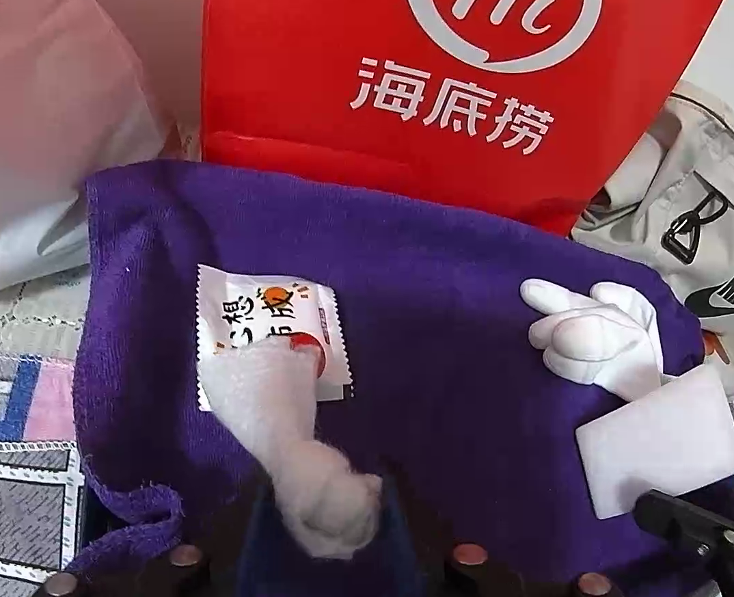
Say which is nearer to the lens: the white cotton wad at (325, 509) or the purple towel at (436, 332). Answer in a sentence.
Looking at the white cotton wad at (325, 509) and the purple towel at (436, 332), what sits nearer the lens is the white cotton wad.
What distance separates the white printed sachet at (264, 319) from the camera? Answer in a sentence.
Seen from the camera, the white printed sachet at (264, 319) lies at a depth of 17.2 cm.
What's the z-distance of the white glove at (599, 332) from the camera? Answer in a sentence.
The white glove at (599, 332) sits 20.3 cm from the camera.
How far away does the white logo at (436, 30) sit from the point where this was shot? Answer in a sentence.
Measured from the camera, the white logo at (436, 30) is 14.5 cm away.
how far away is the white sponge block at (660, 434) from the camera in this shot
Answer in a sentence.
The estimated depth of the white sponge block at (660, 434) from the camera is 14.1 cm.
Need the farther of point (38, 74) and point (349, 325) from the camera. Answer in a sentence.
Depth comparison of point (38, 74) and point (349, 325): the farther is point (349, 325).
Point (122, 81) nearer to the lens than point (385, 149)?
yes
